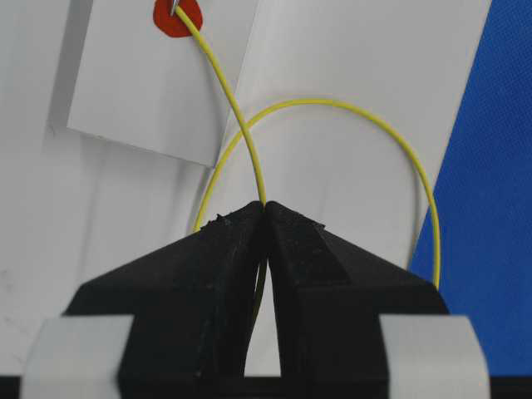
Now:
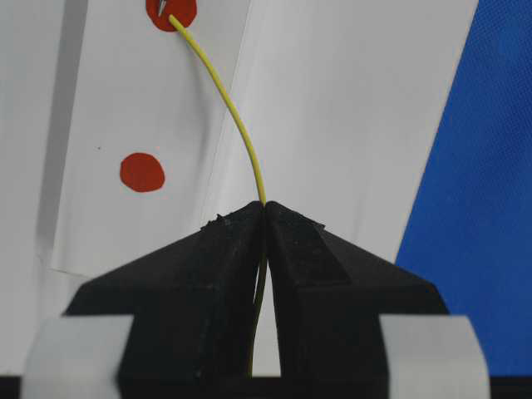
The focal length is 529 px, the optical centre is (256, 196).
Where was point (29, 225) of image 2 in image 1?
[44, 93]
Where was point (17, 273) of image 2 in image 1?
[26, 149]
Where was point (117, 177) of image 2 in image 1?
[150, 17]
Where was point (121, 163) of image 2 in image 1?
[155, 0]
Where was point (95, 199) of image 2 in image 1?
[123, 42]
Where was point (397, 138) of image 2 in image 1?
[444, 14]
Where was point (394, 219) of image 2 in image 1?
[440, 106]
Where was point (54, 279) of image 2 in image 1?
[66, 158]
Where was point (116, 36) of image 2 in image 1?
out of view
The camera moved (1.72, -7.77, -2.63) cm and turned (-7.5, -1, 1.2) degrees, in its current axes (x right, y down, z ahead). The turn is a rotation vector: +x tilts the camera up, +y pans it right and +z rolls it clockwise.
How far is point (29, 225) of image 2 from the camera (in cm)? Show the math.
In image 1: (44, 93)
Lens distortion: small
With the camera's turn undone = (44, 93) rotated by (7.5, 1, -1.2) degrees = (45, 24)
Shift in y = 24 - 225 = -201 px
Pixels from centre = 24 - 196 = -172 px
Depth = (focal length * move down - pixels from centre * move ahead) / shift = (529 * (-7.77) - (-172) * (-2.63)) / (-201) = (-4110.33 - 452.36) / (-201) = -4562.69 / (-201) = 22.7 cm
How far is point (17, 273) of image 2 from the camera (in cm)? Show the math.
In image 1: (26, 149)
Lens distortion: small
With the camera's turn undone = (26, 149) rotated by (7.5, 1, -1.2) degrees = (31, 83)
Shift in y = 83 - 273 = -190 px
Pixels from centre = 83 - 196 = -113 px
Depth = (focal length * move down - pixels from centre * move ahead) / shift = (529 * (-7.77) - (-113) * (-2.63)) / (-190) = (-4110.33 - 297.19) / (-190) = -4407.52 / (-190) = 23.2 cm
